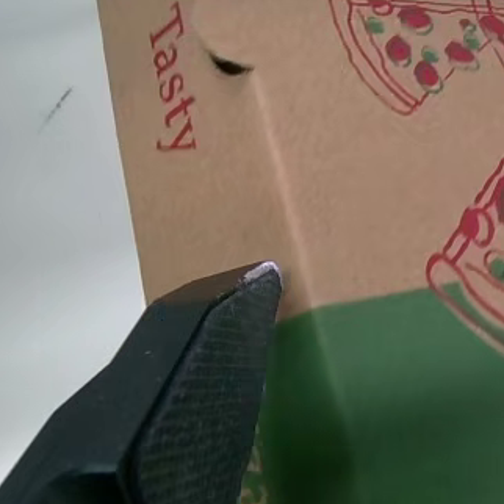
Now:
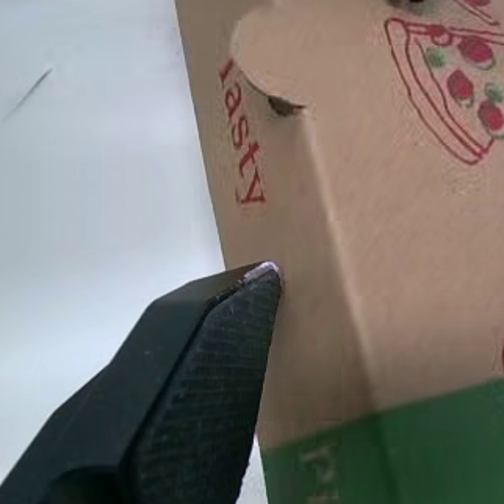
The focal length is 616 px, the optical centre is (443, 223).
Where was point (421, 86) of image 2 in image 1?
[361, 50]
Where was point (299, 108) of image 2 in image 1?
[249, 69]
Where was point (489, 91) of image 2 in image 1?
[425, 53]
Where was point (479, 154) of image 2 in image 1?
[413, 106]
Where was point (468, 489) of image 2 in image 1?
[391, 372]
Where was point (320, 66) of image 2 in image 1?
[268, 35]
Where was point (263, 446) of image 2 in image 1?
hidden
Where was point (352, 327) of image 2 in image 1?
[292, 244]
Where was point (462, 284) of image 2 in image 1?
[392, 211]
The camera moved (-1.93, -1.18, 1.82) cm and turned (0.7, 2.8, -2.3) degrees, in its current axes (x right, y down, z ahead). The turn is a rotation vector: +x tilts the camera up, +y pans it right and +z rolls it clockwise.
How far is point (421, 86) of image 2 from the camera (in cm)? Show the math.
Same point in image 1: (361, 50)
Lens distortion: small
Corrected for the turn = (361, 50) rotated by (-0.7, -2.8, 2.3) degrees = (337, 53)
Parallax in x = 337 − 421 = -84 px
Pixels from centre = 337 − 443 = -106 px
Depth = (focal length × move right − pixels from centre × move ahead) / parallax = (616 × (-1.93) − (-106) × 1.82) / (-84) = (-1188.88 − (-192.92)) / (-84) = -995.96 / (-84) = 11.9 cm
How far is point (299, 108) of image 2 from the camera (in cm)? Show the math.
Same point in image 1: (249, 69)
Lens distortion: small
Corrected for the turn = (249, 69) rotated by (-0.7, -2.8, 2.3) degrees = (222, 66)
Parallax in x = 222 − 299 = -77 px
Pixels from centre = 222 − 443 = -221 px
Depth = (focal length × move right − pixels from centre × move ahead) / parallax = (616 × (-1.93) − (-221) × 1.82) / (-77) = (-1188.88 − (-402.22)) / (-77) = -786.66 / (-77) = 10.2 cm
